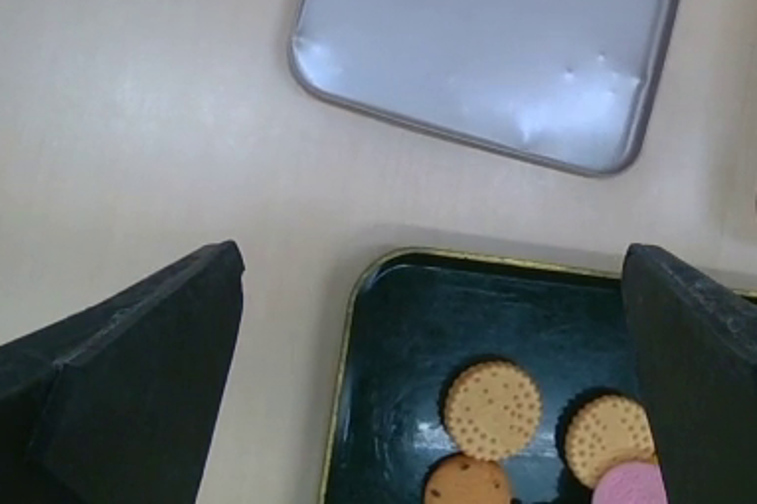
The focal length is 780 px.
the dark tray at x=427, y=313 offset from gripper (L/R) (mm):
left 10
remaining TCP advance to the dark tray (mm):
104
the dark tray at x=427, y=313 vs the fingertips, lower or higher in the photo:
lower
